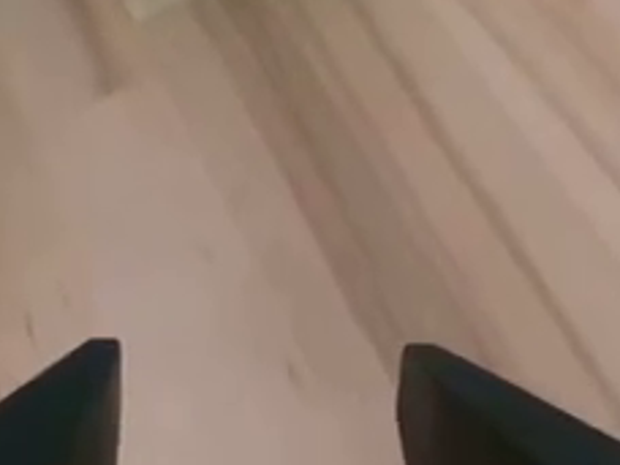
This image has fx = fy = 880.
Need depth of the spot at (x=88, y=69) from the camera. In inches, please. 12.0
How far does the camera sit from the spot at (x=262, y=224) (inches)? 10.8
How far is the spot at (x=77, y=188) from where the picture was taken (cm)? 28.5
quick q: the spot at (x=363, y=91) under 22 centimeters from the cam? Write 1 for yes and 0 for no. 0
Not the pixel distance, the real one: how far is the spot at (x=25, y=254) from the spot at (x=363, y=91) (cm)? 12.2
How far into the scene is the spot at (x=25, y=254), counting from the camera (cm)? 27.6
